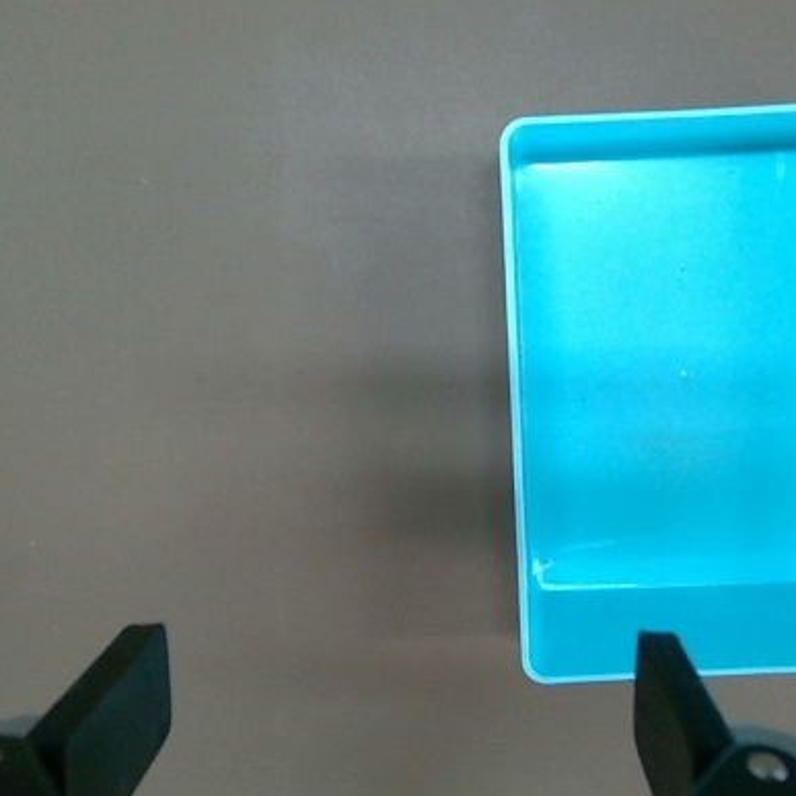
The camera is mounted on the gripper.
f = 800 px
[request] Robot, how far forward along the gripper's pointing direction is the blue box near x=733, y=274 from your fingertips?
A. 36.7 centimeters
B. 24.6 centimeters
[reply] A. 36.7 centimeters
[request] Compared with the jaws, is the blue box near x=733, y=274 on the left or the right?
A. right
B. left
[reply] A. right
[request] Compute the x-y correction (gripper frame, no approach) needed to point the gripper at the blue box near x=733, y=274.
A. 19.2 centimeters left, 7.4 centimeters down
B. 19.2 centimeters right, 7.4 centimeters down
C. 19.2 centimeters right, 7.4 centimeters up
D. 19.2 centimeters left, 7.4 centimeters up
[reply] C. 19.2 centimeters right, 7.4 centimeters up
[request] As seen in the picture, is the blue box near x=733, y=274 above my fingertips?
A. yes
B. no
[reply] A. yes
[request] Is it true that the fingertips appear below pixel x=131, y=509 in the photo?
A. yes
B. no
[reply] A. yes
